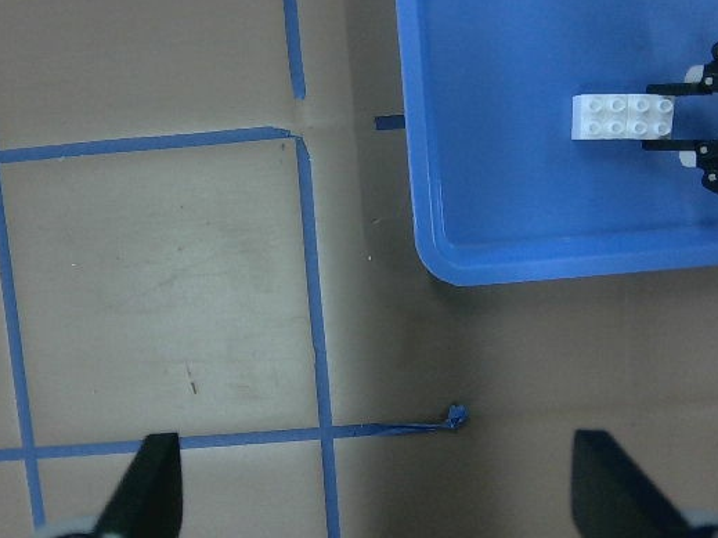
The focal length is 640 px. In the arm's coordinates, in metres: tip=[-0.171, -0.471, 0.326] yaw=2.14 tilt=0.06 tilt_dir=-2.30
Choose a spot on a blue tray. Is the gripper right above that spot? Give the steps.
Blue tray: pixel (537, 2)
Where the gripper would land: (357, 258)
Gap right in the image ~ 0.137 m
Gap up in the image ~ 0.189 m
Image right, in the arm's axes = (cos(yaw), sin(yaw)) = (cos(2.14), sin(2.14)) = (-0.539, 0.842)
Image up, in the arm's axes = (-sin(yaw), cos(yaw)) = (-0.842, -0.539)
Move = gap right * image right + gap up * image up = 0.137 * (-0.539, 0.842) + 0.189 * (-0.842, -0.539) = (-0.233, 0.013) m
New position = tip + move = (-0.171, -0.471) + (-0.233, 0.013) = (-0.404, -0.458) m
Distance to move = sqrt((-0.233)**2 + 0.013**2) = 0.233 m
Lined up (within 0.02 m)? 0.233 >= 0.02, so no
